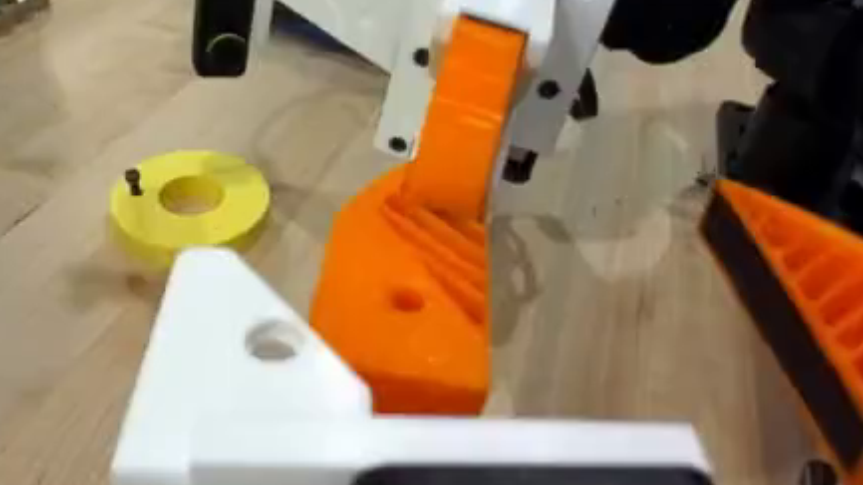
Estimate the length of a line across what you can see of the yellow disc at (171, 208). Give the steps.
Physical span ≈ 8.7 cm
Edges: (113, 223), (266, 185)
Span in the image = √((266 - 113)² + (223 - 185)²) = 158 px
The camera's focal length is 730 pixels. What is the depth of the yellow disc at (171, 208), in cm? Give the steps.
Distance = focal length · physical span / span in the image = 730 · 8.7 / 158 = 40.2 cm
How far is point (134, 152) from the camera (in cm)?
47.2
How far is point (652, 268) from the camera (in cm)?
42.7
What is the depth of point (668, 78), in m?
0.62
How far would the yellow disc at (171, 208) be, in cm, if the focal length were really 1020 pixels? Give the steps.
Distance = focal length · physical span / span in the image = 1020 · 8.7 / 158 = 56.2 cm
